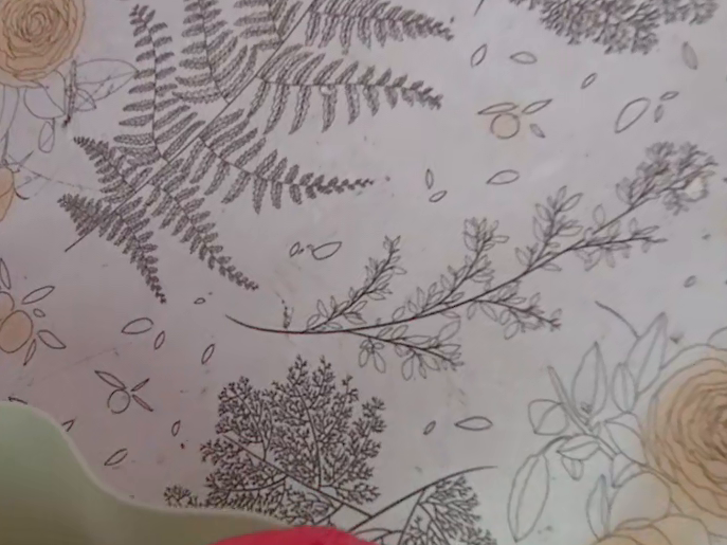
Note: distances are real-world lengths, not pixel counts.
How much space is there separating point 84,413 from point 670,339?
0.158 m

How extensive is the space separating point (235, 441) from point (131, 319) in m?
0.046

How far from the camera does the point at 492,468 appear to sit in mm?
181

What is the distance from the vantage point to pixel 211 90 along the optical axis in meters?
0.215

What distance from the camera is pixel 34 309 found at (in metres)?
0.209

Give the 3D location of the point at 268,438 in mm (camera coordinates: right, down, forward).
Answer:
(-27, 42, 191)

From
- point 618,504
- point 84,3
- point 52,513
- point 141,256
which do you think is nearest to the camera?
point 52,513

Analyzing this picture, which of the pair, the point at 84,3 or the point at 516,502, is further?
the point at 84,3

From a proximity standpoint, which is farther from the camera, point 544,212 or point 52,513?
point 544,212

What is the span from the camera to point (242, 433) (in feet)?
0.629

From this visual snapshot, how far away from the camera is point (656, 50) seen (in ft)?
0.648

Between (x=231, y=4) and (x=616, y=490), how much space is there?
0.169m

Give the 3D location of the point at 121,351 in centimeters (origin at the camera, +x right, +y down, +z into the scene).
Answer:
(-7.2, 2.2, 20.2)

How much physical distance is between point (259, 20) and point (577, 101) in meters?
0.096

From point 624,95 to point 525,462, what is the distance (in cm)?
9.4

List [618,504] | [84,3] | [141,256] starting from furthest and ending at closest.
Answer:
[84,3] > [141,256] > [618,504]

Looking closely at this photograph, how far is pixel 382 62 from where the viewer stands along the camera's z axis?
0.209 m

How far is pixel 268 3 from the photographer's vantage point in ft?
0.716

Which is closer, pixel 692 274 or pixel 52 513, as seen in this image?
pixel 52 513

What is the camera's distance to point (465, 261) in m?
0.193

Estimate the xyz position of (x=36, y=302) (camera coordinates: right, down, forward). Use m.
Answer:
(-0.101, 0.009, 0.209)

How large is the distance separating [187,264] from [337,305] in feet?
0.152

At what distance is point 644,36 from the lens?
19.9 cm
